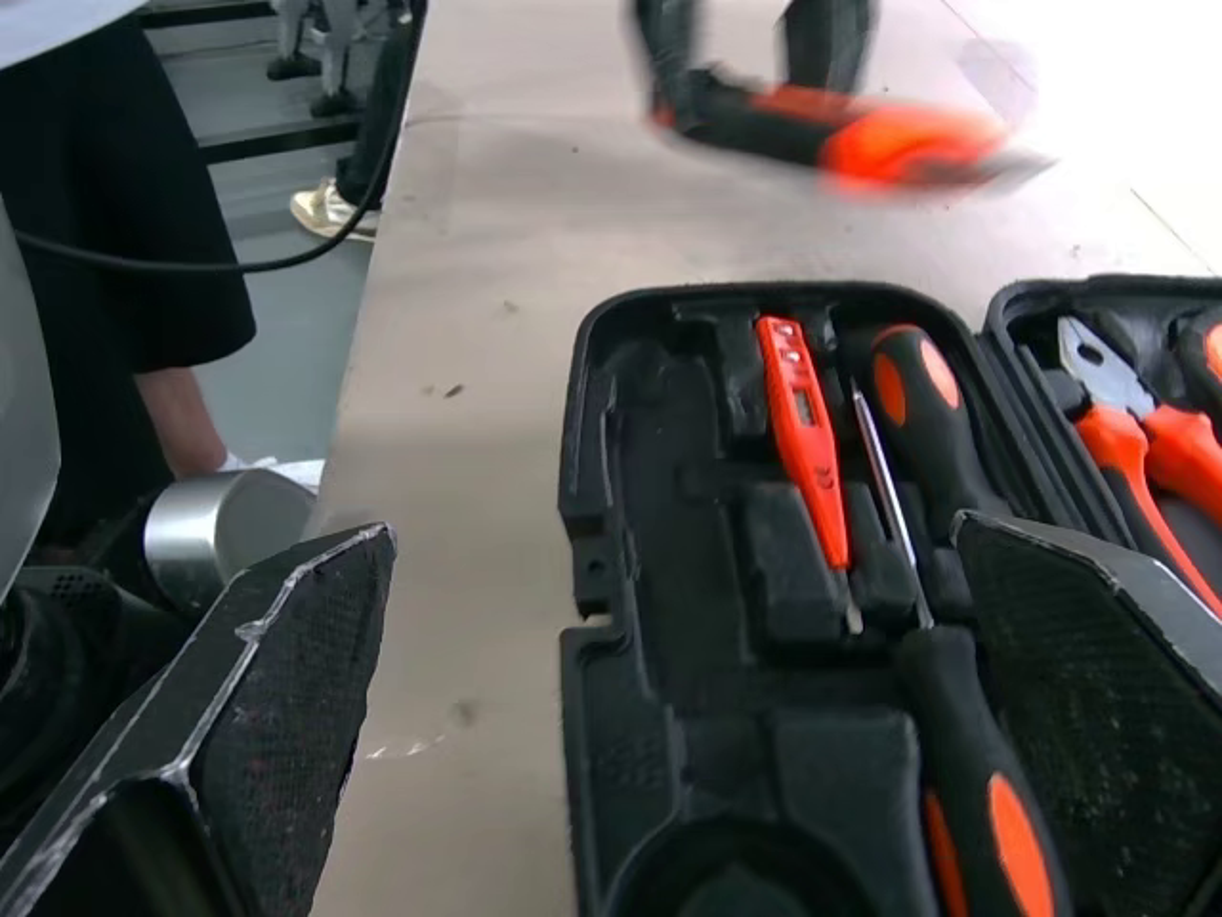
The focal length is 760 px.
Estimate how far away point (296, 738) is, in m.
0.071
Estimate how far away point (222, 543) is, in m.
0.360
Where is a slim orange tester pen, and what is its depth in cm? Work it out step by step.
Location: (802, 430)
Edge pixels: (793, 479), (839, 468)
Size in the image = √((839 - 793)² + (479 - 468)²) = 47 px
Real size ≈ 1.5 cm
Distance = focal length · real size / size in the image = 760 · 1.5 / 47 = 24.3 cm
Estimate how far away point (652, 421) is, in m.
0.257
